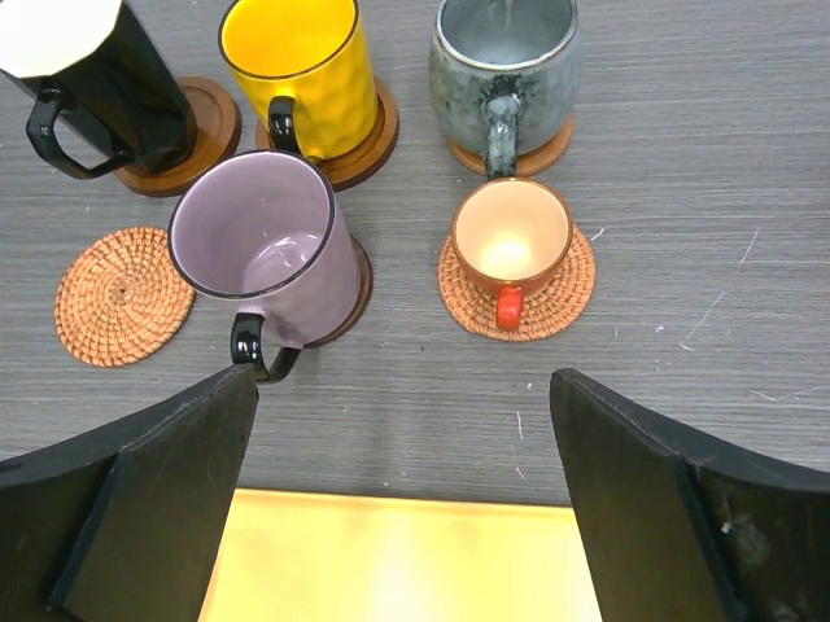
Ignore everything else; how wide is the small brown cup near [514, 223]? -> Around 2.5 inches across.
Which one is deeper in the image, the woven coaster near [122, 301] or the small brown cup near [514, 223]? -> It would be the woven coaster.
